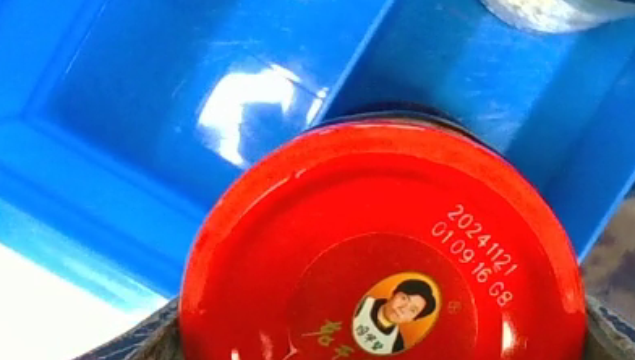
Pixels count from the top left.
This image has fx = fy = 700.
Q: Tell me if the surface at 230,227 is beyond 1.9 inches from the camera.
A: Yes
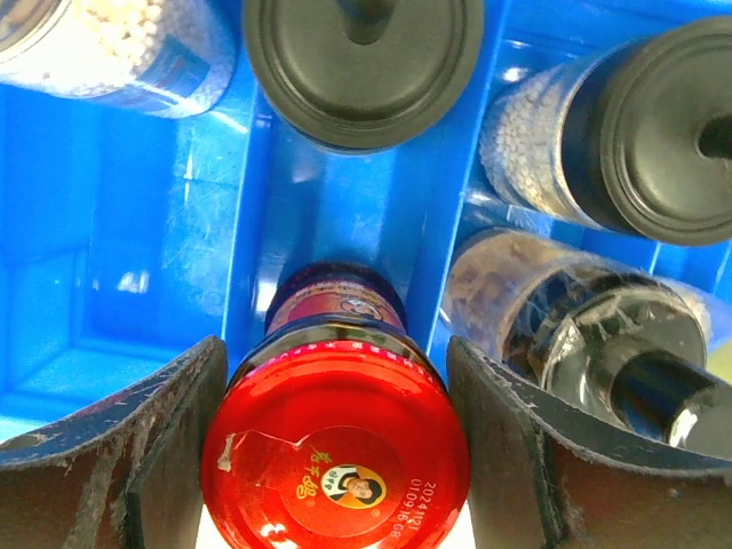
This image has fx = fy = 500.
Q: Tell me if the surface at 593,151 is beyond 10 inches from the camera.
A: No
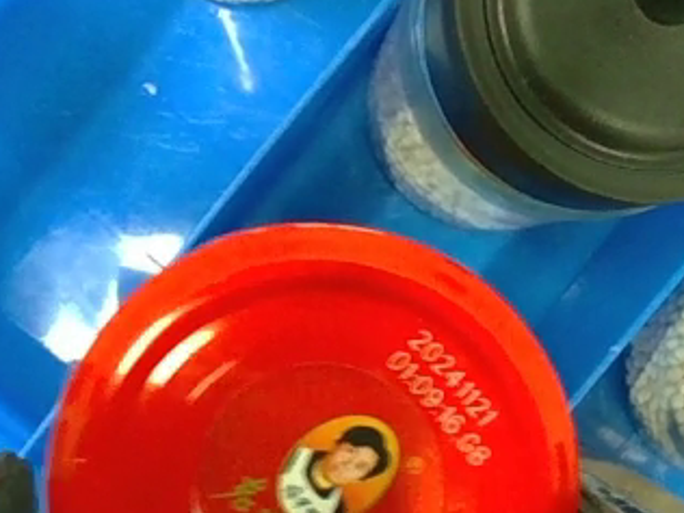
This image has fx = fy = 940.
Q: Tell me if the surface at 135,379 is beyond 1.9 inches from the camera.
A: Yes
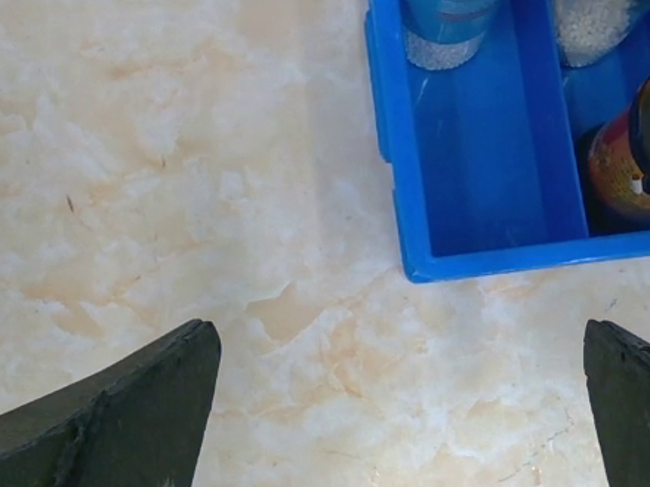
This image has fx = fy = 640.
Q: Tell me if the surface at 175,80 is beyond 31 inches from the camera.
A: No
